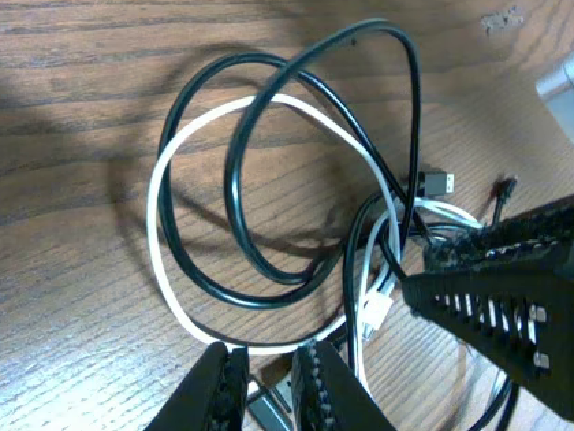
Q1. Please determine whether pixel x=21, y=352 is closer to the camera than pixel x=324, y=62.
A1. yes

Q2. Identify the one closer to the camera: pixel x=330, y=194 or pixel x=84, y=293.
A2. pixel x=84, y=293

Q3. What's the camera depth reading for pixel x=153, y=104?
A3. about 0.170 metres

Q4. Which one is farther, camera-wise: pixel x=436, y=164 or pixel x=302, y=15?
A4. pixel x=436, y=164

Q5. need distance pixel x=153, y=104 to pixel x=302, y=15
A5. about 0.103 metres

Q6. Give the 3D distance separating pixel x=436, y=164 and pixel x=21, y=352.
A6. about 0.250 metres

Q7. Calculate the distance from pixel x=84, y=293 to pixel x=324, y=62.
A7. about 0.164 metres

